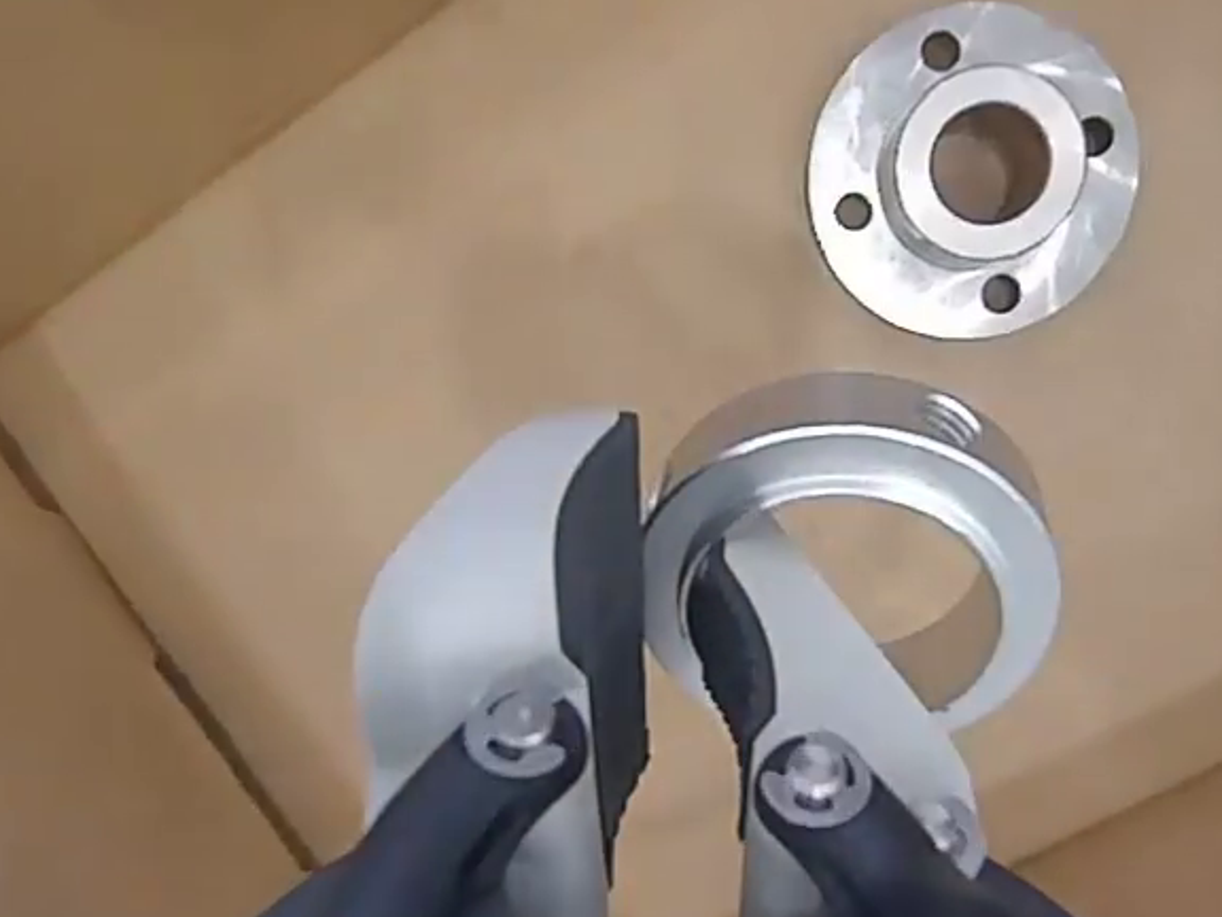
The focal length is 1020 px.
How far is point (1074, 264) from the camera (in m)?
0.175
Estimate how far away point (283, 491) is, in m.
0.207
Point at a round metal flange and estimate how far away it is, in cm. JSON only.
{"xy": [881, 132], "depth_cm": 17.4}
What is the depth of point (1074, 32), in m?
0.172
